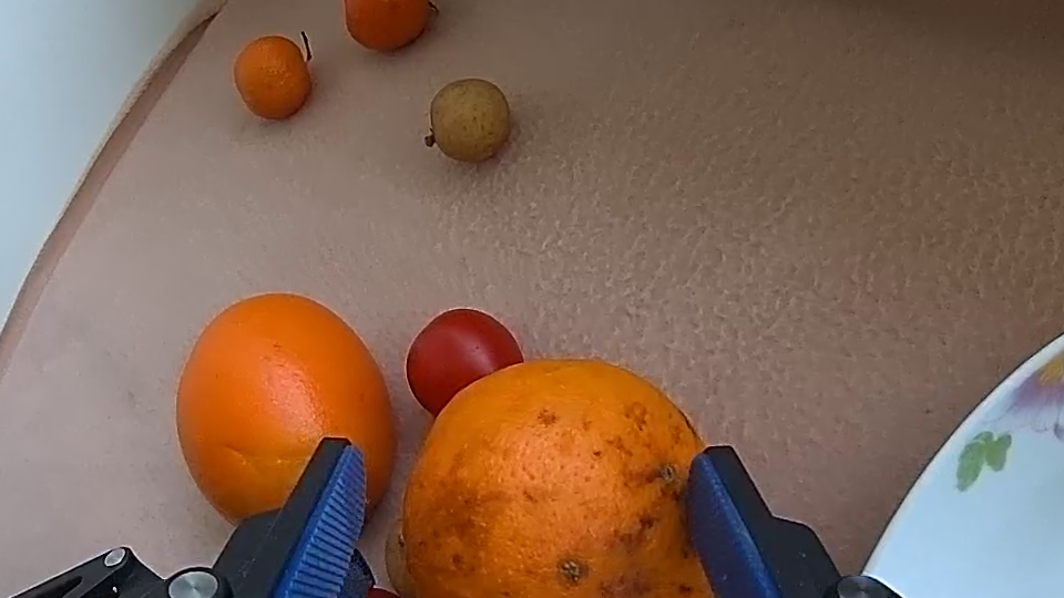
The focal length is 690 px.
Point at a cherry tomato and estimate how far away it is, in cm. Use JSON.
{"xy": [461, 346], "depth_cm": 17.9}
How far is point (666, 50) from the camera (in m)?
0.216
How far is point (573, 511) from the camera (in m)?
0.109
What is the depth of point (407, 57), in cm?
27.2
